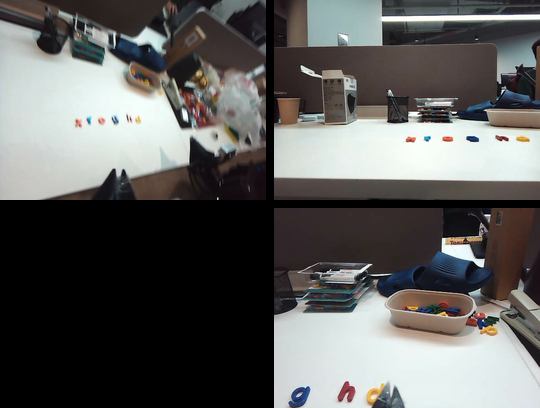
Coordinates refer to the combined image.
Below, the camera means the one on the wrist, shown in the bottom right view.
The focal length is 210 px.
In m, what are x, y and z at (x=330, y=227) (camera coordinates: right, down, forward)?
(-0.233, -0.246, 0.656)

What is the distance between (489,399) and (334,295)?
0.429 metres

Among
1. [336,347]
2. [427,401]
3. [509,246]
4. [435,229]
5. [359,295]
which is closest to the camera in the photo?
[427,401]

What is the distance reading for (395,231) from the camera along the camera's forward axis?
658 mm

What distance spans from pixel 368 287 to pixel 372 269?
9.9cm

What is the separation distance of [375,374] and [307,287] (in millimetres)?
499

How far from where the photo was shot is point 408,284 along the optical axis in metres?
0.557

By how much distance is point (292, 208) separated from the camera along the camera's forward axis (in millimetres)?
632

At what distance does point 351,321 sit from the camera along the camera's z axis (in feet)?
1.630

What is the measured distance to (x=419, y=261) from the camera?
0.703m

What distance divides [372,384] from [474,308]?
0.778ft

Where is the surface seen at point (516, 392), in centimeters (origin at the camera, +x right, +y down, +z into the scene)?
(15.4, 11.9, 29.6)

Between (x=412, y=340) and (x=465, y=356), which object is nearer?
(x=465, y=356)

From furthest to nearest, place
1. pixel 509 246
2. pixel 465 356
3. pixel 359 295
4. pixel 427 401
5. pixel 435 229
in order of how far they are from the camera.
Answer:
pixel 435 229, pixel 359 295, pixel 509 246, pixel 465 356, pixel 427 401

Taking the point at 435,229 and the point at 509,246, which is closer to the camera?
the point at 509,246

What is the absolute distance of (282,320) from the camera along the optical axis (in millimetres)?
525

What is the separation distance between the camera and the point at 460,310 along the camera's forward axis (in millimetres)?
481

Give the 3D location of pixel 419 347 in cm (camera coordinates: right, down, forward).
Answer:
(2.5, 7.5, 39.7)

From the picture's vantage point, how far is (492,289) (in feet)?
1.787

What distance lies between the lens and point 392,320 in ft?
1.618

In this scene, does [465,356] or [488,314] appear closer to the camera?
[465,356]

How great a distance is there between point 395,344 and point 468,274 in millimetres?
262

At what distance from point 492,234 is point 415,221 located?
236 millimetres
